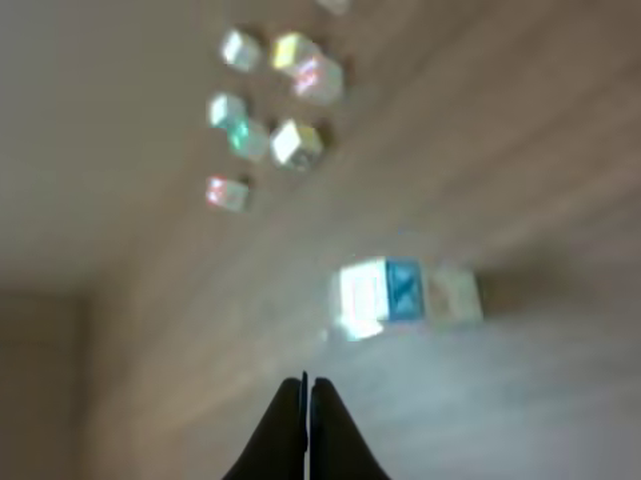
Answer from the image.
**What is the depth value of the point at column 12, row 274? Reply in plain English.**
From where the picture was taken, the point at column 12, row 274 is about 80 cm away.

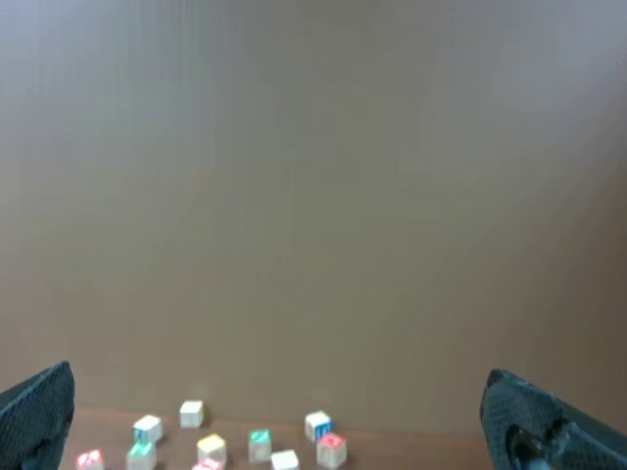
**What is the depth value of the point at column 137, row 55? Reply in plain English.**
From where the picture was taken, the point at column 137, row 55 is about 62 cm away.

